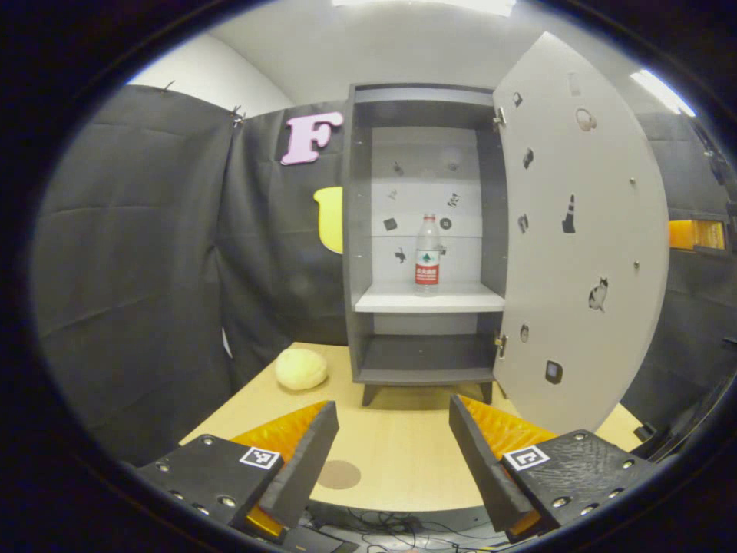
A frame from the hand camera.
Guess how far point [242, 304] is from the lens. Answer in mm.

1142

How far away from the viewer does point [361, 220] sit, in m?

0.681

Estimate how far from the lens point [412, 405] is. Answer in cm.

63.1

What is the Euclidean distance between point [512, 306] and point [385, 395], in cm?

49.8

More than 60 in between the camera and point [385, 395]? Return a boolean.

False

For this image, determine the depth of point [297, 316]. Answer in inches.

44.5

